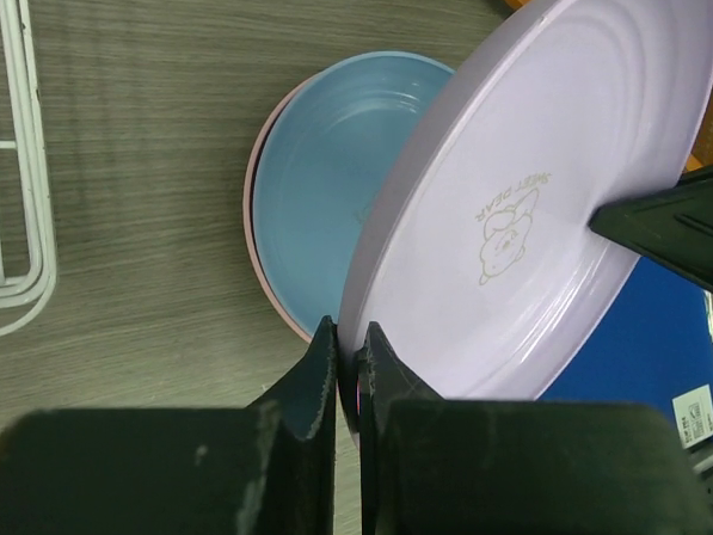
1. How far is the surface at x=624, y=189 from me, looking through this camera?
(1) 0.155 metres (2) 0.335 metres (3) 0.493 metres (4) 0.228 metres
4
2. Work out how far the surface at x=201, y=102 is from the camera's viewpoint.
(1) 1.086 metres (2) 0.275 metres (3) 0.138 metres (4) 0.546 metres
2
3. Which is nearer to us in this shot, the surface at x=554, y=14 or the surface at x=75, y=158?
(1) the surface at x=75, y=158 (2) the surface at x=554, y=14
2
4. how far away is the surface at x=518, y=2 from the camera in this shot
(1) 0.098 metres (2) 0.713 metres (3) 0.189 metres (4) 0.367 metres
4
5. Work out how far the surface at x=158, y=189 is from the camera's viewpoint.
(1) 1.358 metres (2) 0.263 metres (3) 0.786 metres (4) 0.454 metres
2
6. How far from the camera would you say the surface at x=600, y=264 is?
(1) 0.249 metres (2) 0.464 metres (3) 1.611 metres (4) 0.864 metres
1
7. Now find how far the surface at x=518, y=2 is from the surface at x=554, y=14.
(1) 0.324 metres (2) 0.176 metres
1
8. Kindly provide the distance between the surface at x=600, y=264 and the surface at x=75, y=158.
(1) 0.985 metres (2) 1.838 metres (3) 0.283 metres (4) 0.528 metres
3
